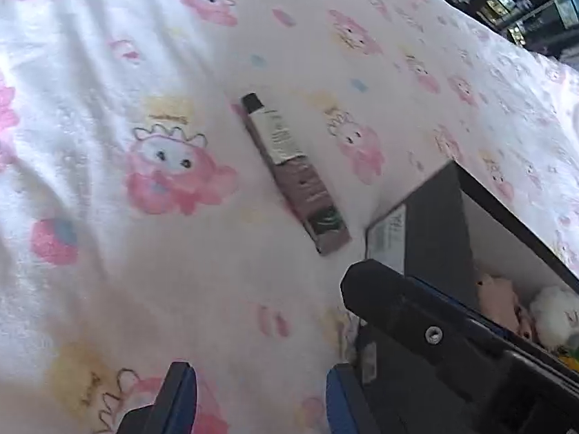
the brown-and-cream cosmetic tube overall length = 5.8 in.
more distant: the white plush or the black open box = The white plush.
d(the white plush at (560, 310), the black open box at (426, 224)) = 8.0 in.
range to the brown-and-cream cosmetic tube = 12.8 in.
